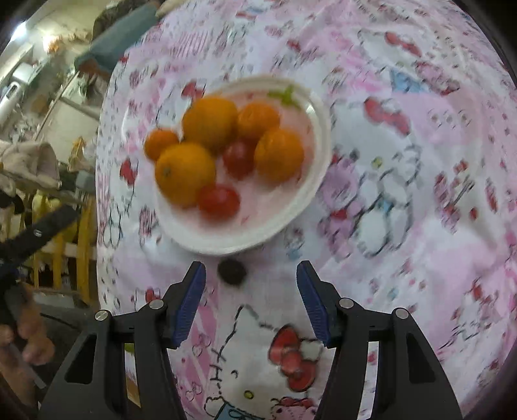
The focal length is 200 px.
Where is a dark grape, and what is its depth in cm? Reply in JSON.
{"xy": [231, 272], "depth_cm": 15.4}
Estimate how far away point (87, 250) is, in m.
1.031
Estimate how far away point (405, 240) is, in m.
0.115
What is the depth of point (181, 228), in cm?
18.4
